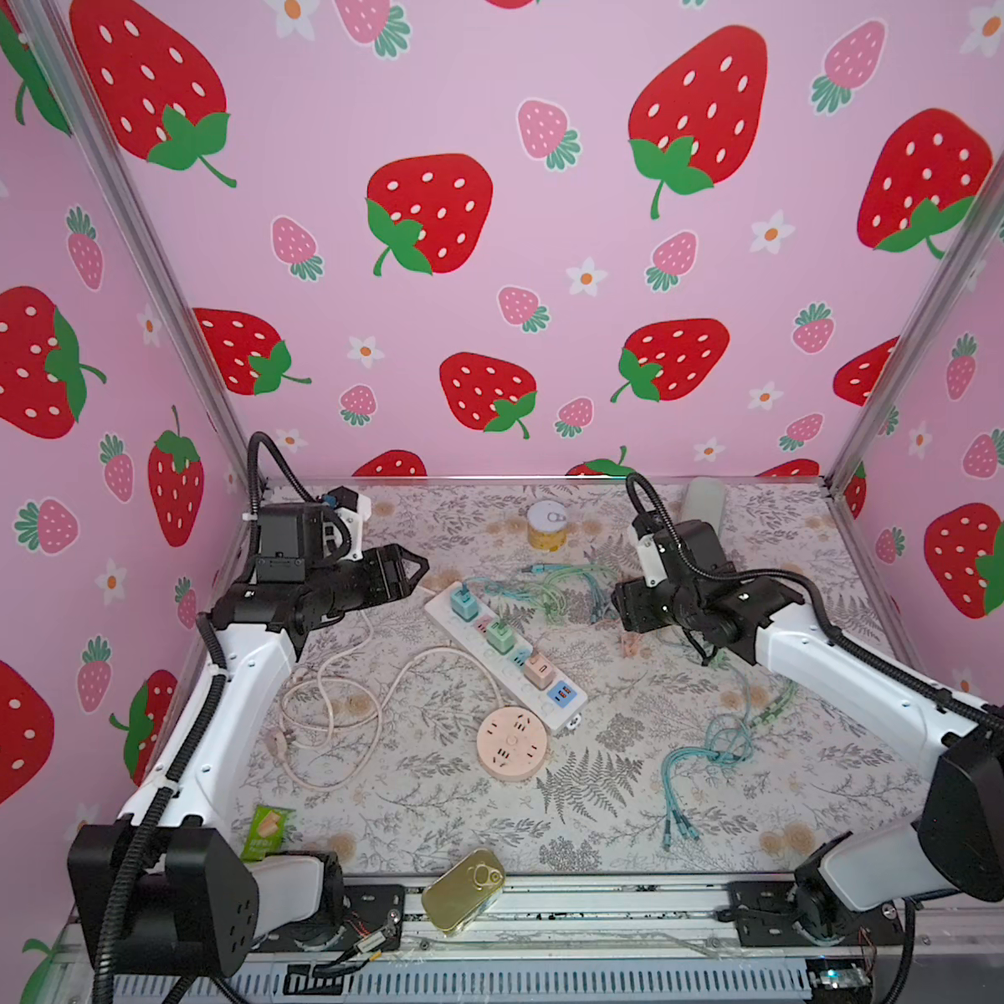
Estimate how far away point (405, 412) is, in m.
1.157
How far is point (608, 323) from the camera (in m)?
1.023
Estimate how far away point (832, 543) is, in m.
1.150
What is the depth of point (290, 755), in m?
0.888
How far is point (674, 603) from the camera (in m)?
0.716
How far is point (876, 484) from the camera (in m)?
1.182
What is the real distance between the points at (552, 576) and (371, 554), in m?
0.447
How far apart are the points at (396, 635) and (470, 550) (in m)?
0.218
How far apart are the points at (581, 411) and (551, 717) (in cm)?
57.1
